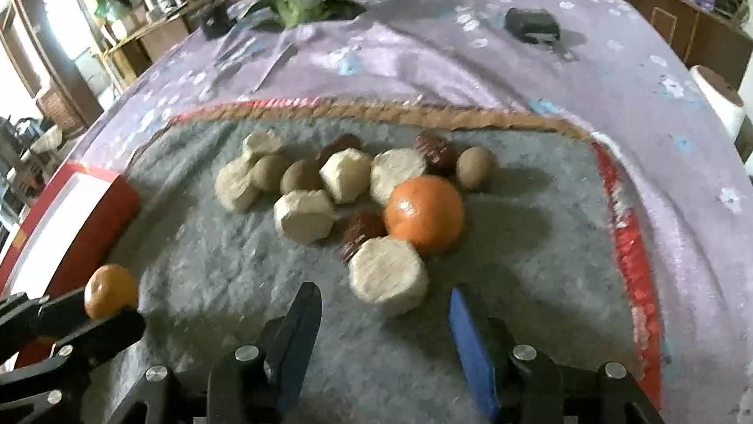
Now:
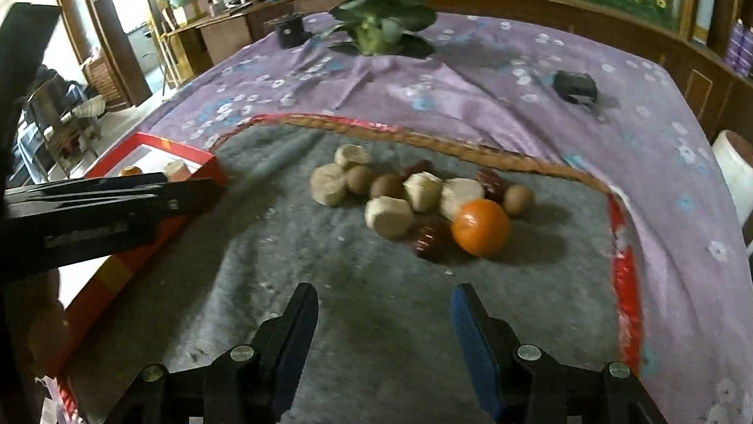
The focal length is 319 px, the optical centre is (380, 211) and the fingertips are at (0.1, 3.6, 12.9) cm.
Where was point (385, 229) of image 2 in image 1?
[299, 233]
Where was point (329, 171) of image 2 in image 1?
[234, 168]
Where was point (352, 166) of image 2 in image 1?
[259, 158]
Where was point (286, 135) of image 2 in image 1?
[199, 134]
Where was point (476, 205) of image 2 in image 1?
[412, 185]
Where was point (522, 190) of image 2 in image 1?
[479, 154]
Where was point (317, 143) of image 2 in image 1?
[229, 137]
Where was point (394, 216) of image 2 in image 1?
[305, 215]
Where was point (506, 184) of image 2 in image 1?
[457, 148]
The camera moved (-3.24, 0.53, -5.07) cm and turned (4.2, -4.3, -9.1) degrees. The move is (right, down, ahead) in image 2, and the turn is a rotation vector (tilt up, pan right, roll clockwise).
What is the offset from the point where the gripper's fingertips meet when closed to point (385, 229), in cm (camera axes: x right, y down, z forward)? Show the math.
Same point in image 1: (299, 233)
Lens distortion: small
Corrected for the turn = (299, 233) rotated by (-4.2, 4.3, 9.1) degrees = (319, 245)
Disparity in x = 319 - 385 = -66 px
Pixels from centre = 319 - 380 = -61 px
Depth = (focal length * move right - pixels from centre * move ahead) / disparity = (319 * (-3.24) - (-61) * (-5.07)) / (-66) = (-1033.56 - 309.27) / (-66) = -1342.83 / (-66) = 20.3 cm
Right of the camera = (x - centre x) * depth / focal length = (385 - 380) * 20.3 / 319 = 0.3 cm
Down from the camera = (y - centre y) * depth / focal length = (229 - 211) * 20.3 / 319 = 1.1 cm
From the fingertips = (right, down, depth) - fingertips = (0.3, 1.1, 20.3) - (0.1, 3.6, 12.9) = (0.2, -2.5, 7.4) cm
Would closing now pinch that exact spot? no
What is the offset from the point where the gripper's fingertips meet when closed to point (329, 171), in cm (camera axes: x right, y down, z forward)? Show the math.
Same point in image 1: (234, 168)
Lens distortion: too large to triangulate
Depth by eye ~ 23.5 cm
Right of the camera = (x - centre x) * depth / focal length = (329 - 380) * 23.5 / 319 = -3.8 cm
Down from the camera = (y - centre y) * depth / focal length = (171 - 211) * 23.5 / 319 = -2.9 cm
From the fingertips = (right, down, depth) - fingertips = (-3.8, -2.9, 23.5) - (0.1, 3.6, 12.9) = (-3.9, -6.5, 10.6) cm
Would closing now pinch that exact spot? no
